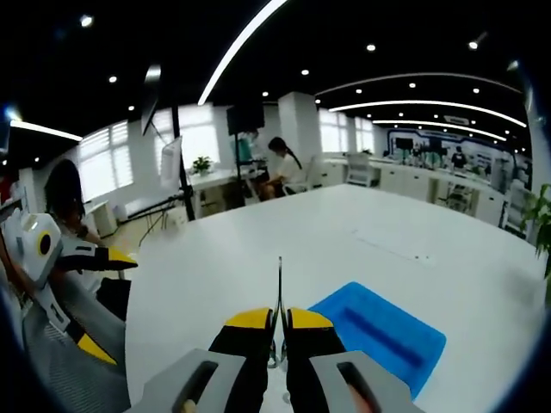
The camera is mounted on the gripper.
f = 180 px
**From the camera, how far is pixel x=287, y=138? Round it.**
About 4.2 metres

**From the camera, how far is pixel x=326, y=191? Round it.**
About 0.9 metres

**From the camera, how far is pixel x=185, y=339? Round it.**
About 0.2 metres

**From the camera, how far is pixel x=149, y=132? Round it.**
About 3.3 metres

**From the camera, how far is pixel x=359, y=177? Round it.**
About 2.7 metres

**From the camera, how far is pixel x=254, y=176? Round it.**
About 2.3 metres

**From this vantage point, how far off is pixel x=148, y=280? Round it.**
About 0.3 metres

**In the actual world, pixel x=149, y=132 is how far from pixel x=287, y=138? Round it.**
About 3.5 metres

